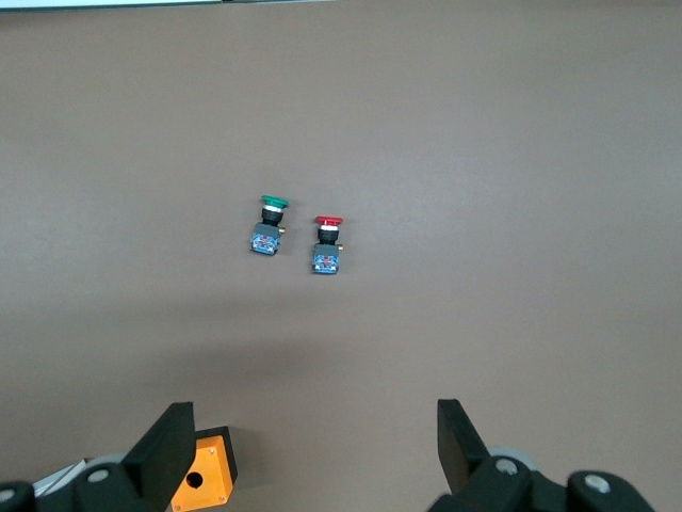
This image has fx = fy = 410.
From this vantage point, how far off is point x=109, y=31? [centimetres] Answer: Around 56.4 cm.
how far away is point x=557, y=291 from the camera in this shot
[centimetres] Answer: Around 59.4 cm.
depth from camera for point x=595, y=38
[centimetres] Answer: Around 57.7 cm.
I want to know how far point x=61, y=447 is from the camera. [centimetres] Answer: Around 58.7 cm.
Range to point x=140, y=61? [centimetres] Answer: Around 56.7 cm.
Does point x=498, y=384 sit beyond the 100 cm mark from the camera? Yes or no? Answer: No.
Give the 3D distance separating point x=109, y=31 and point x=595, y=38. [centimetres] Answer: Around 67.9 cm.
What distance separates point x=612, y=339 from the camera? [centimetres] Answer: Around 59.8 cm.
